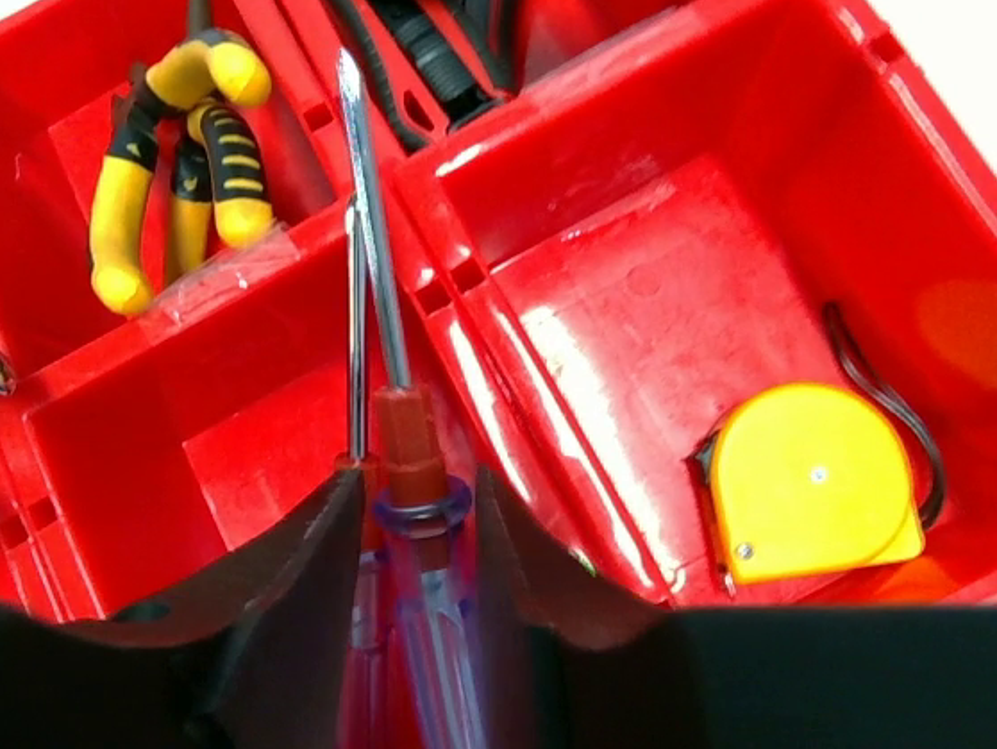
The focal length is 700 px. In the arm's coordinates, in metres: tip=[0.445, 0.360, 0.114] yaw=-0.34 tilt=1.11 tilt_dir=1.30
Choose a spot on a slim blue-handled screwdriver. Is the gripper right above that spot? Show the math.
Slim blue-handled screwdriver: at (413, 508)
Where the gripper would land: (417, 487)
Gap right in the image ≈ 0.002 m
Gap up in the image ≈ -0.005 m
Image right, in the arm's axes = (cos(yaw), sin(yaw)) = (cos(-0.34), sin(-0.34)) = (0.943, -0.333)
Image up, in the arm's axes = (-sin(yaw), cos(yaw)) = (0.333, 0.943)
Move = gap right × image right + gap up × image up = 0.002 × (0.943, -0.333) + (-0.005) × (0.333, 0.943) = (0.000, -0.005) m
Goal = tip + move = (0.445, 0.360) + (0.000, -0.005) = (0.445, 0.355) m
Length of the move = √(0.000² + (-0.005)²) = 0.005 m
Lined up (within 0.02 m)? 0.005 < 0.02, so yes
